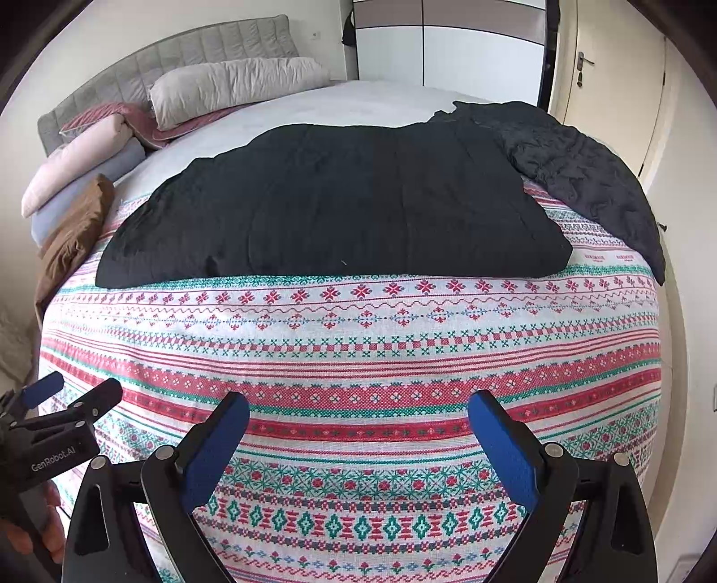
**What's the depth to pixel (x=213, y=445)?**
Estimated at 0.077 m.

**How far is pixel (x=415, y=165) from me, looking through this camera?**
Around 0.335 m.

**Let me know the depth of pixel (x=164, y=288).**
Around 0.287 m.

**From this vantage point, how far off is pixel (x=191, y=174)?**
Somewhere near 0.393 m.

